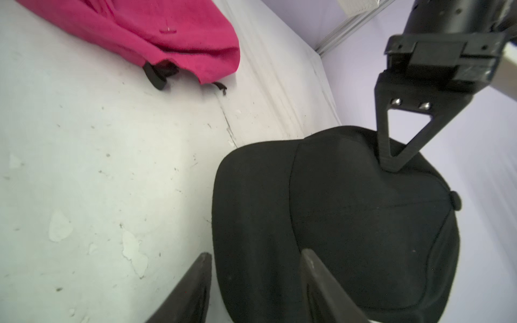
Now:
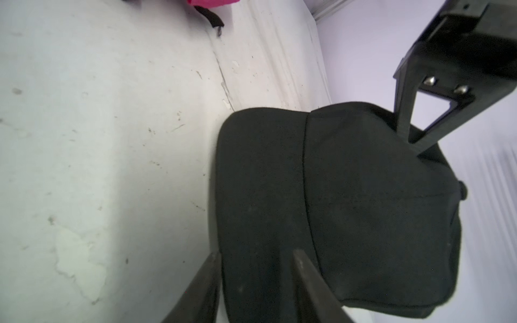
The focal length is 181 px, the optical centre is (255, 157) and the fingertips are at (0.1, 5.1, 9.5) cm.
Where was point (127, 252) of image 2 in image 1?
[160, 249]
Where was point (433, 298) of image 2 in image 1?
[407, 301]
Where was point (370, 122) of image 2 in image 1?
[347, 144]
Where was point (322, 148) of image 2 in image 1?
[304, 172]
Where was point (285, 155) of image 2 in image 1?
[272, 179]
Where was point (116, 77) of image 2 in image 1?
[155, 138]
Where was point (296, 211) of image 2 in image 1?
[282, 224]
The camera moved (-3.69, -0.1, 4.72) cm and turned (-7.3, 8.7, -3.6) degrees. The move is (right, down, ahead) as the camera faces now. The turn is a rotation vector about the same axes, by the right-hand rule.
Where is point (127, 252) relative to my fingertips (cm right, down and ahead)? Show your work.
Same point in image 1: (160, 249)
Lens distortion: small, but non-square pixels can throw off triangulation
Estimated depth ≈ 9.6 cm
Right of the camera ≈ -6.8 cm
Down from the camera ≈ 4.7 cm
From the fingertips = (right, down, depth) - fingertips = (-6.8, 4.7, 9.6) - (0.1, 5.1, 9.5) = (-6.9, -0.4, 0.1) cm
Between the fingers? no
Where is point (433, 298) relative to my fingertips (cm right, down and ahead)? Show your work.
Same point in image 1: (407, 301)
Lens distortion: small
Corrected for the turn = (407, 301) rotated by (7.3, -8.7, 3.6) degrees = (349, 262)
Disparity in x = 349 - 433 = -84 px
Pixels from centre = 349 - 255 = 94 px
Depth = (focal length · move right - pixels from centre · move ahead) / disparity = (181 · (-3.69) - 94 · 4.72) / (-84) = (-667.89 - 443.68) / (-84) = -1111.57 / (-84) = 13.2 cm
Right of the camera ≈ 13.0 cm
Down from the camera ≈ 9.6 cm
From the fingertips = (right, down, depth) - fingertips = (13.0, 9.6, 13.2) - (0.1, 5.1, 9.5) = (12.9, 4.5, 3.7) cm
Between the fingers? no
